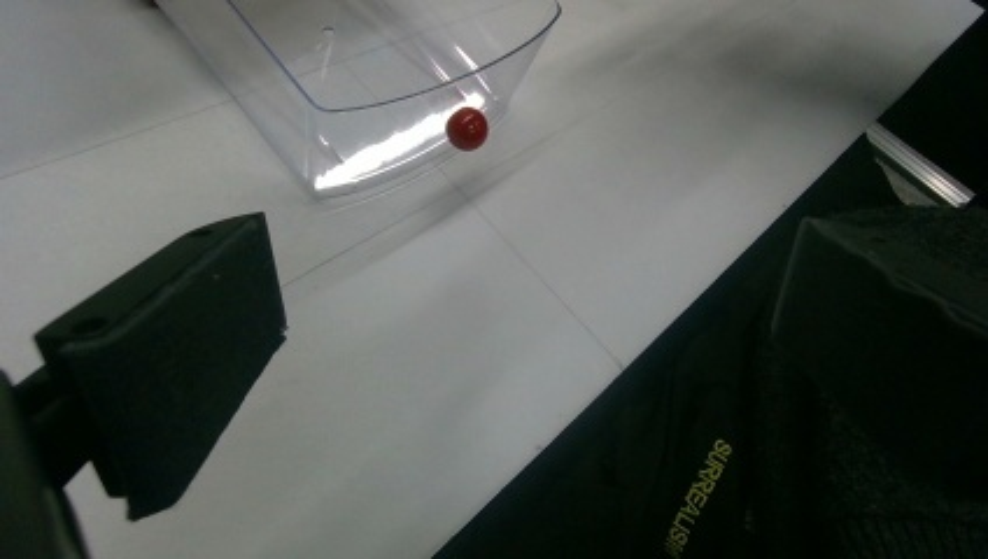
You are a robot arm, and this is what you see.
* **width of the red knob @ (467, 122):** 16 mm
